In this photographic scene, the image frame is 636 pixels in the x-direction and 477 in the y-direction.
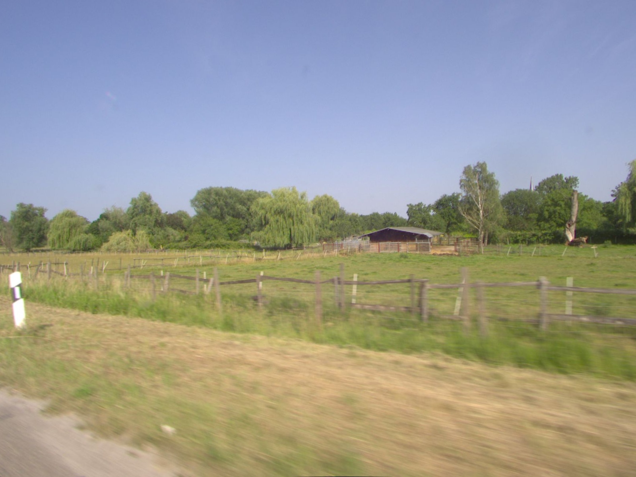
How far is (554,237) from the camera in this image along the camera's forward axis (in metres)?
62.5

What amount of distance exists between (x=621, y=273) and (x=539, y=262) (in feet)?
39.0

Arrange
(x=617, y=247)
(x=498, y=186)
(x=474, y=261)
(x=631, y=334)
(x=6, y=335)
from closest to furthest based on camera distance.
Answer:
(x=6, y=335)
(x=631, y=334)
(x=474, y=261)
(x=617, y=247)
(x=498, y=186)

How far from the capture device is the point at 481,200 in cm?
6373

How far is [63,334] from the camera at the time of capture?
268 inches

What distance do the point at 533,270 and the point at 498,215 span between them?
3368cm

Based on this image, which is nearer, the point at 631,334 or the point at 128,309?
the point at 631,334

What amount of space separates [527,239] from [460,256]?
2216 cm

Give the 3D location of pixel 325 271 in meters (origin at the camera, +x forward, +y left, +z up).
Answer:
(37.55, -0.76, -3.04)

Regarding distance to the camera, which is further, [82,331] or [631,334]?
[631,334]

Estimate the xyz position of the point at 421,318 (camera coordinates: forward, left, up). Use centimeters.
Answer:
(1014, -275, -202)

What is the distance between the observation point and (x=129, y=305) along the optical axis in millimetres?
11321

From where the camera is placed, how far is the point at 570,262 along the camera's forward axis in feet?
127

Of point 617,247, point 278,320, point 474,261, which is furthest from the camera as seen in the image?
point 617,247

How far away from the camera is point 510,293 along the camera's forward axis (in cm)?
1930

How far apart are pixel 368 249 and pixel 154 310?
5130 cm

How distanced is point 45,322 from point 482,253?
50323mm

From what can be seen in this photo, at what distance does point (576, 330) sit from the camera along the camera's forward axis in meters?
8.00

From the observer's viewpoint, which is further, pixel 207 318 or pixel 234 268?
pixel 234 268

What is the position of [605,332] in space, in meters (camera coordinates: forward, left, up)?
(8.19, -6.34, -1.98)

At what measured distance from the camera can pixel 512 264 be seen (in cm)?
3873

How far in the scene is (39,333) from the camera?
654 cm

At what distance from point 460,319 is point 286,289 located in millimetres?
13978
